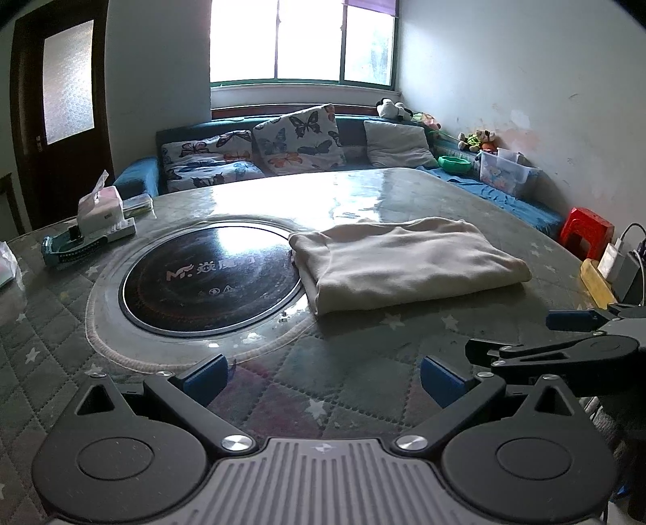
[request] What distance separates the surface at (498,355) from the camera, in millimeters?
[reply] 157 mm.
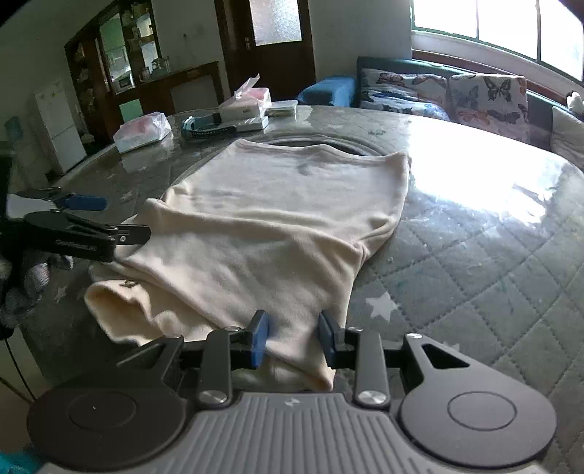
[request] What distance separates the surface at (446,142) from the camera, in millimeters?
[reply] 384 mm.
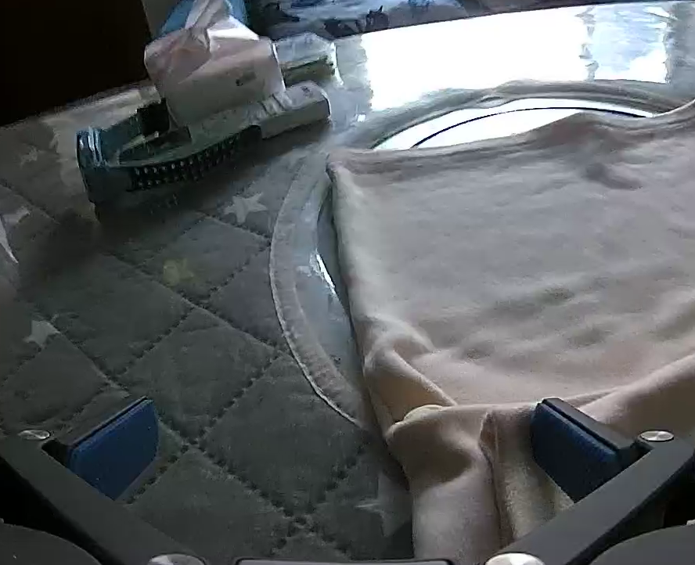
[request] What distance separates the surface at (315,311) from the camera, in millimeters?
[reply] 248 mm.
